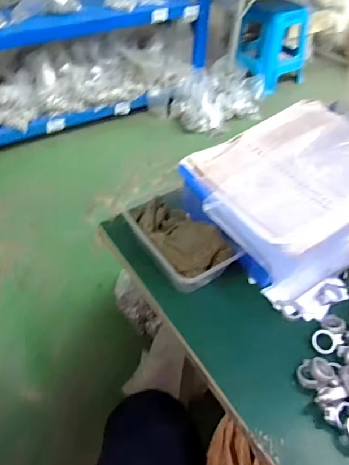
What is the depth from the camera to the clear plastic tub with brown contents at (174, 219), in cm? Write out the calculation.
Opposite edges: (151, 198), (215, 278)
Physical span across the line of sight ≈ 14.4 cm
Span in the image = √((215 - 151)² + (278 - 198)²) = 102 px
Focal length ≈ 390 px
Depth = focal length × physical span / span in the image = 390 × 14.4 / 102 = 55.1 cm
